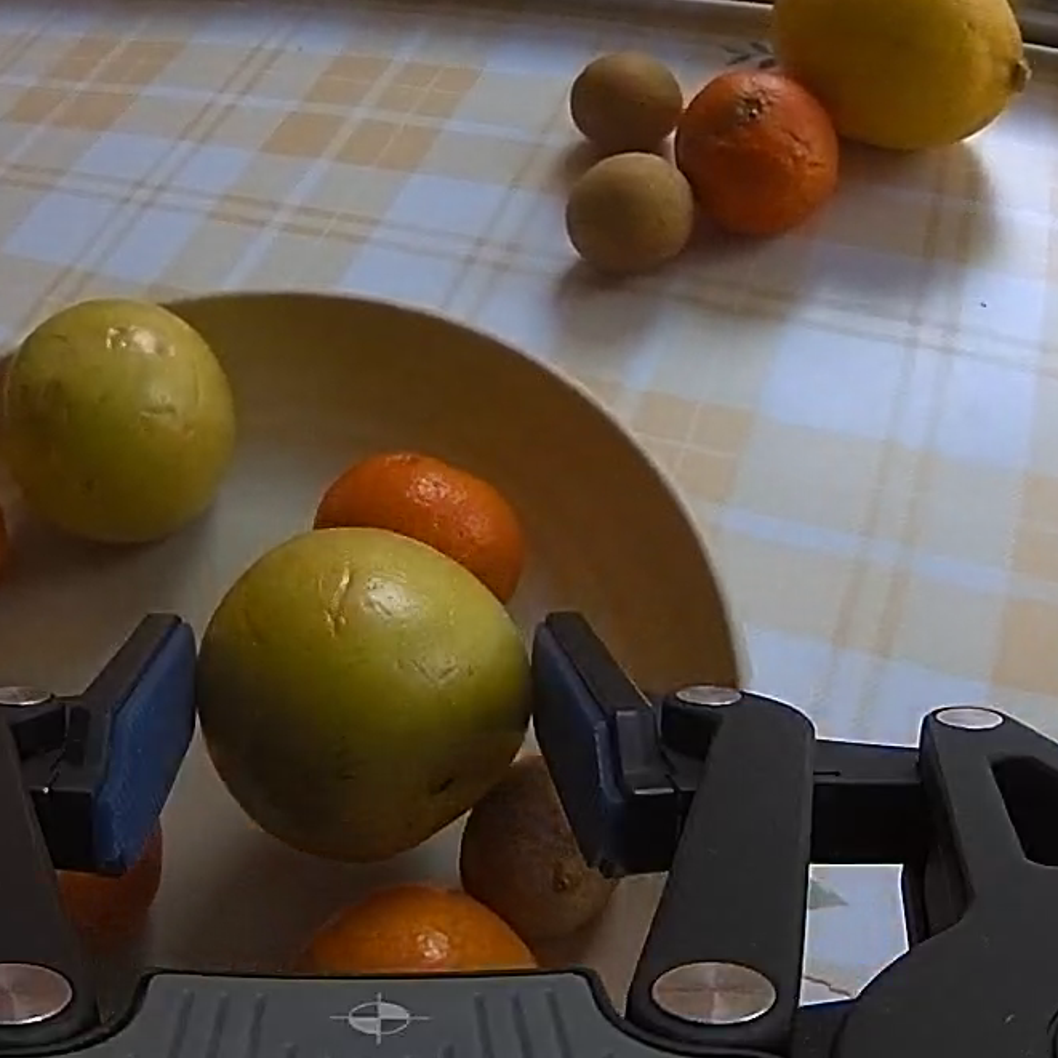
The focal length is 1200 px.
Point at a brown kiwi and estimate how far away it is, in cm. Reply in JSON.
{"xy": [535, 857], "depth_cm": 15.8}
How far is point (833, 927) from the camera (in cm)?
16.3
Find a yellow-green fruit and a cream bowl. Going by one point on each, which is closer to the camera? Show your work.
Yellow-green fruit: at (364, 695), depth: about 12.7 cm
Cream bowl: at (629, 495), depth: about 20.0 cm
Compare the depths: 12.7 < 20.0
Answer: yellow-green fruit
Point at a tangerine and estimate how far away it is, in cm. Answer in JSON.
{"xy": [754, 149], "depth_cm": 25.1}
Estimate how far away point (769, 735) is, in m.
0.089
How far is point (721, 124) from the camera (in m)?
0.255
